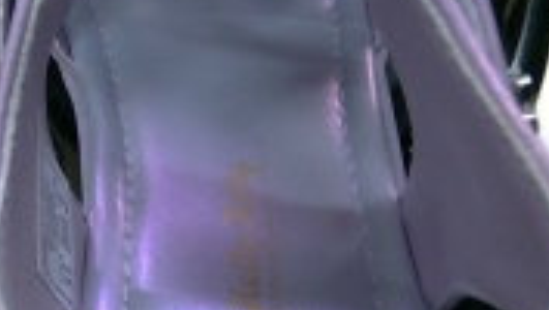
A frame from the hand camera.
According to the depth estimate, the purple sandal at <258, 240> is 10 cm from the camera.
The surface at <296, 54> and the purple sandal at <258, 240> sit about 4 cm from each other.
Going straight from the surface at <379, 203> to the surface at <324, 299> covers 2 cm.
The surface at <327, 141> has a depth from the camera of 11 cm.
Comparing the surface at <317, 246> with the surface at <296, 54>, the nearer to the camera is the surface at <317, 246>.
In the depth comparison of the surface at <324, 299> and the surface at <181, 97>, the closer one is the surface at <324, 299>.
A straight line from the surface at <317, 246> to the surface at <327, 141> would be 2 cm long.
